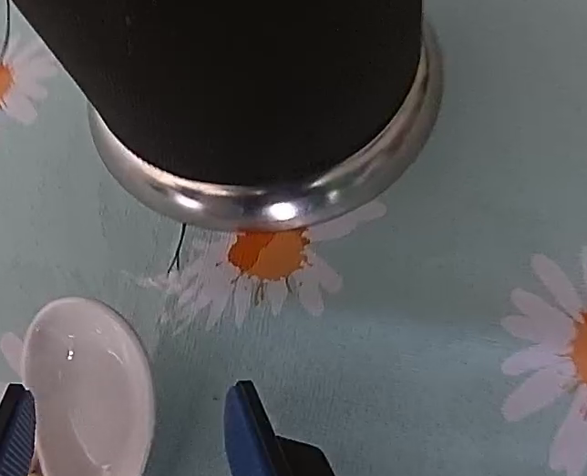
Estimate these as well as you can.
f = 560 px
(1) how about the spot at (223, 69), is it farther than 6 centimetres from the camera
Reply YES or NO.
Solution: YES.
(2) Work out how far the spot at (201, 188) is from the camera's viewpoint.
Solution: 15.9 centimetres.
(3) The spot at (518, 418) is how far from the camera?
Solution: 13.3 centimetres.
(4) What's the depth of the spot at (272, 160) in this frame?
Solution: 14.6 centimetres.
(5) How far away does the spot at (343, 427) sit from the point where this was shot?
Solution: 13.8 centimetres.
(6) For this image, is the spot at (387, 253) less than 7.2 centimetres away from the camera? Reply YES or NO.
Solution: NO.
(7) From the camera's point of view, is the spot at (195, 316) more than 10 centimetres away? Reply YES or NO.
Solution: YES.
